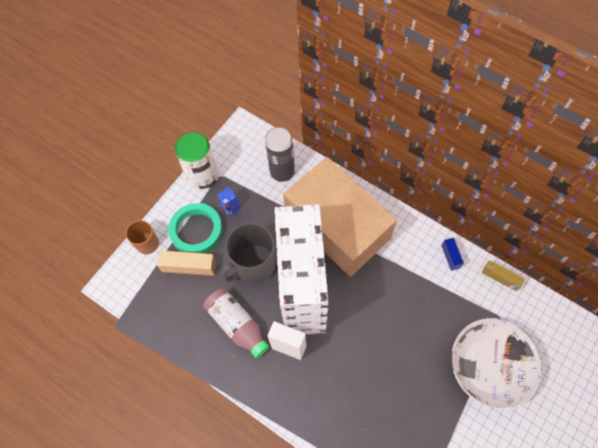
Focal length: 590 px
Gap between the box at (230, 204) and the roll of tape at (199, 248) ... 0.018 m
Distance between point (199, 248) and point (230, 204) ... 0.104 m
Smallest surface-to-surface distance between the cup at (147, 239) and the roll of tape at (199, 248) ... 0.024 m
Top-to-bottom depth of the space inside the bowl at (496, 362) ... 0.038 m
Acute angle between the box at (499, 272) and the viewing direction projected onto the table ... 55°
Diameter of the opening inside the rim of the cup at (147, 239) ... 0.047 m
